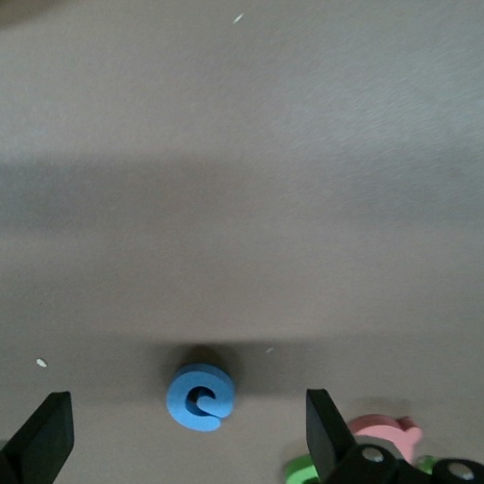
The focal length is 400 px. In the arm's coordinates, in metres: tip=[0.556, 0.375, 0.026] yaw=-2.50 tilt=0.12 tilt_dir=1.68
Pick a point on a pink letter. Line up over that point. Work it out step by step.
Pink letter: pixel (385, 432)
Going straight down, the gripper lands at: (194, 369)
Error right in the picture ≈ 0.090 m
Error up in the picture ≈ -0.033 m
Picture right, in the arm's axes = (cos(yaw), sin(yaw)) = (cos(-2.50), sin(-2.50)) = (-0.801, -0.598)
Picture up, in the arm's axes = (-sin(yaw), cos(yaw)) = (0.598, -0.801)
Move = error right × picture right + error up × picture up = 0.090 × (-0.801, -0.598) + (-0.033) × (0.598, -0.801) = (-0.092, -0.027) m
New position = tip + move = (0.556, 0.375) + (-0.092, -0.027) = (0.464, 0.348) m
Length of the move = √((-0.092)² + (-0.027)²) = 0.096 m
Lined up before the move (within 0.02 m)? 0.096 ≥ 0.02, so no
